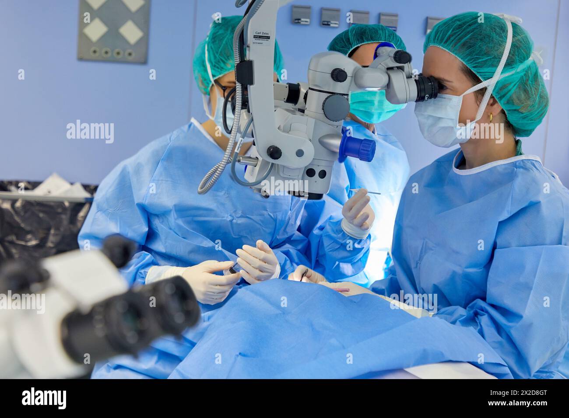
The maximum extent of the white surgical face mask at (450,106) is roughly 0.3 metres.
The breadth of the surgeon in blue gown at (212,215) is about 0.5 metres.
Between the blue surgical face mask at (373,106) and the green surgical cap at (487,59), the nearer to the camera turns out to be the green surgical cap.
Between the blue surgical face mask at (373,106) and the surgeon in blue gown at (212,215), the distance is 0.5 metres.
